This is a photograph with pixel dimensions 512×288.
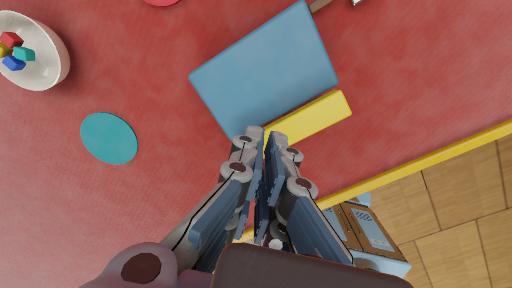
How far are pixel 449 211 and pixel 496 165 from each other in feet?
1.297

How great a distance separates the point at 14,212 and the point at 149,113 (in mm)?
493

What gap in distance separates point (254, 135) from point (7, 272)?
3.303 feet

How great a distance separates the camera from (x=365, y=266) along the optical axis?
0.781 metres

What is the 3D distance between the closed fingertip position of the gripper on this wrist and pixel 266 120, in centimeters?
20.5

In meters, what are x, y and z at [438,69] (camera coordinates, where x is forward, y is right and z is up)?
(0.379, 0.328, 0.134)

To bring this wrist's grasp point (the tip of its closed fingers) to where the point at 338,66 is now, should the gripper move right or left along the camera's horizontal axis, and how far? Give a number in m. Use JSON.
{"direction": "right", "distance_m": 0.147}

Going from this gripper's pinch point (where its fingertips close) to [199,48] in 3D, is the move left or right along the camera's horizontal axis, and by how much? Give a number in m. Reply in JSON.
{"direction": "left", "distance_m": 0.103}

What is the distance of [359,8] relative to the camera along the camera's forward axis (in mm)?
346

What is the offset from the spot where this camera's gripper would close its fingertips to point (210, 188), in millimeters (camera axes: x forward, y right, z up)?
(351, -110, -88)

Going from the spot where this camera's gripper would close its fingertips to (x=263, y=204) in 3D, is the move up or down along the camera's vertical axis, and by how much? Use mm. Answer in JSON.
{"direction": "down", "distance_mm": 18}

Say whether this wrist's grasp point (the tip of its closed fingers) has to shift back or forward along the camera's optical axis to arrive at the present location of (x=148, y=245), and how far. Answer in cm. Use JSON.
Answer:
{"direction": "back", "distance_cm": 9.7}

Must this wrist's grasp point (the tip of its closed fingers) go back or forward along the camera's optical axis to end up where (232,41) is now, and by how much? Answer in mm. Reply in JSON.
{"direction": "forward", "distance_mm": 224}

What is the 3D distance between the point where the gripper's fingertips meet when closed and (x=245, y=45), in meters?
0.220

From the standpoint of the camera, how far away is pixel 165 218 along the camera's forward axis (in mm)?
542

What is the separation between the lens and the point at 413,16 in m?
0.348

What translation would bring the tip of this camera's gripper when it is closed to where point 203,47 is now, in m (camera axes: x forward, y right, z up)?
(0.229, -0.096, 0.190)

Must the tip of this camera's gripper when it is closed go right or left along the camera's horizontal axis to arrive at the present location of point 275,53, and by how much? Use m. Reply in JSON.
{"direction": "right", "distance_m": 0.026}

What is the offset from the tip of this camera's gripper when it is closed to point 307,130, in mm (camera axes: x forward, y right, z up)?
(162, 73, 37)

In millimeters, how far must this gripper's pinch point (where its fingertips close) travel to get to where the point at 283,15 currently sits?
238
